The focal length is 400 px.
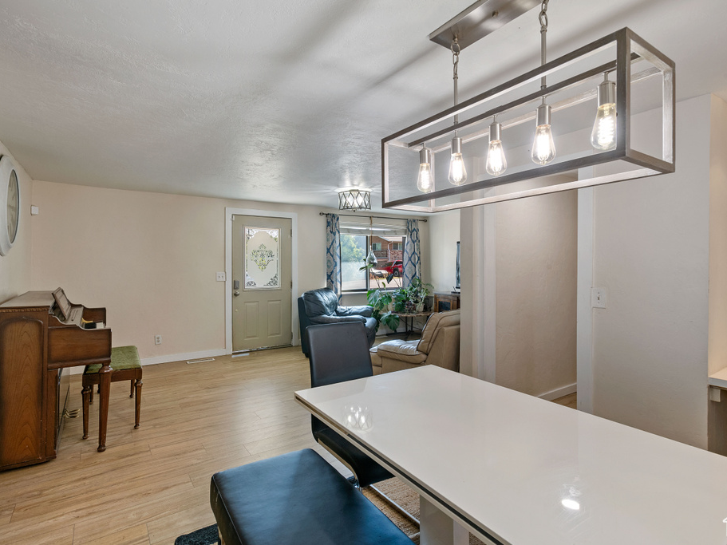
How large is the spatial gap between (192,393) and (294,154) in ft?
8.40

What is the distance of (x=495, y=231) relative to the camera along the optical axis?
3.35 m

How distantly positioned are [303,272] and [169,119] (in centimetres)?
399

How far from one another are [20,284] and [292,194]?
299 centimetres

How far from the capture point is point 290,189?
480cm

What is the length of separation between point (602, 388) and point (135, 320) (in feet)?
16.2

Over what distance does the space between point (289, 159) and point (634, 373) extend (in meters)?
2.96

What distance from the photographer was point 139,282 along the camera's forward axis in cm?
489

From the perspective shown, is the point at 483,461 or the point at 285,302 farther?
the point at 285,302

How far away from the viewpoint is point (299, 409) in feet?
11.4

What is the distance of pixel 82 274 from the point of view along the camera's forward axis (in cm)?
452

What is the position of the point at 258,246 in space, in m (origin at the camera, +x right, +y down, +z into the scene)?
(-1.58, -0.38, 5.86)

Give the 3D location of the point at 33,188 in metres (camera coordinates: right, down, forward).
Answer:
(-3.62, -0.92, 4.22)

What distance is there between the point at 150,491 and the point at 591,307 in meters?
2.99

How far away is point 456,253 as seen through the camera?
7190 mm

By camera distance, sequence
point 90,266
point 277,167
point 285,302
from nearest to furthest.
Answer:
1. point 277,167
2. point 90,266
3. point 285,302

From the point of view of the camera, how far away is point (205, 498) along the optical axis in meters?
2.20

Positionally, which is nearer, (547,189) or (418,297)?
(547,189)

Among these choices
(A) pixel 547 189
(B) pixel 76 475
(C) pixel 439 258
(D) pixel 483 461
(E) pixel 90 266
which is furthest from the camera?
(C) pixel 439 258

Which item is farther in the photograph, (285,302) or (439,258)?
(439,258)

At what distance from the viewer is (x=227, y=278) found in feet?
18.3

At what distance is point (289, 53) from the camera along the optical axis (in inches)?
66.1

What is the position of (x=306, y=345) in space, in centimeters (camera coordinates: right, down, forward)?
(-80, 99, 542)
